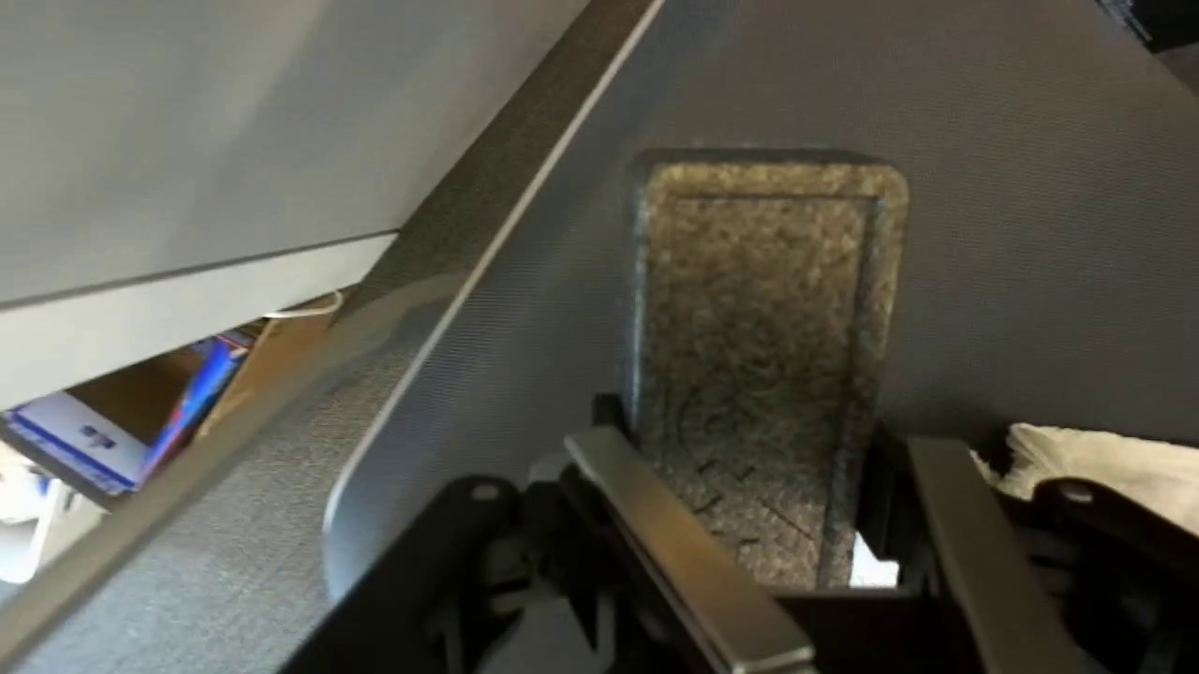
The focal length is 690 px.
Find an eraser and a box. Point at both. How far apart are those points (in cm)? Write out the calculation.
Eraser: at (764, 309), depth ~ 12.9 cm
Box: at (113, 430), depth ~ 97.3 cm
Offset across the image ~ 73.5 cm
Depth offset = 97.3 - 12.9 = 84.4 cm
Total distance = sqrt(offset across the image**2 + depth offset**2) = sqrt(73.5**2 + 84.4**2) = 111.9 cm
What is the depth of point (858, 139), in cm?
28.8
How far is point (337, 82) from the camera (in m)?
0.568
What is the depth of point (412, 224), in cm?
115.3
